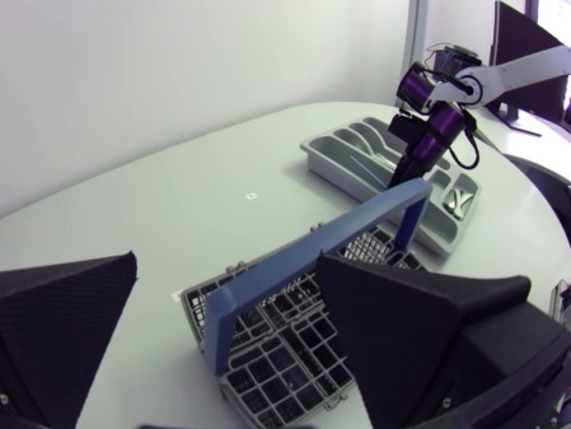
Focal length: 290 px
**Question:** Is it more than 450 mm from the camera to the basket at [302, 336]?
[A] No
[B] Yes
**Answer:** A

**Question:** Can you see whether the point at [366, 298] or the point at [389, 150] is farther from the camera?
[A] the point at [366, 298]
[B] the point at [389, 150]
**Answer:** B

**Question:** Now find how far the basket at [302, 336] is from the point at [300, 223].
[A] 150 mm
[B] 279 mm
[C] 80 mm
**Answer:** B

